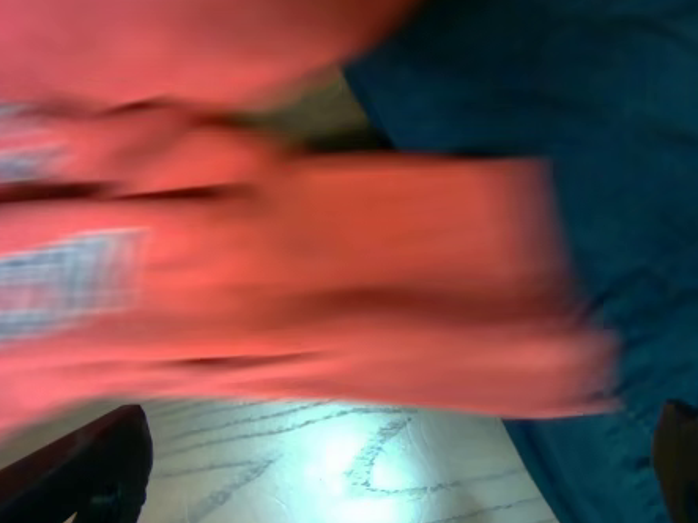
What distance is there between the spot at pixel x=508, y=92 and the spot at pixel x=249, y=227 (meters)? 0.148 meters.
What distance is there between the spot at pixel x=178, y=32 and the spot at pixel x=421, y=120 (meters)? 0.126 meters.
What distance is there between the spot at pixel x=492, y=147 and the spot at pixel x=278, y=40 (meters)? 0.119 meters.
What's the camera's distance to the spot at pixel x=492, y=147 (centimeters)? 24.4 centimeters.
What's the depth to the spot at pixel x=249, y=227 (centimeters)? 27.4 centimeters.
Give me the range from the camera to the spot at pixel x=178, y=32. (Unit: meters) 0.255 meters.
